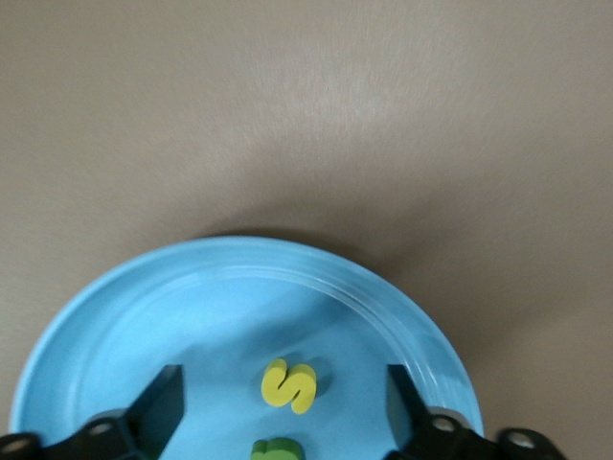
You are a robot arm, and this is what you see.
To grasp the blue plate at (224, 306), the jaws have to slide left.
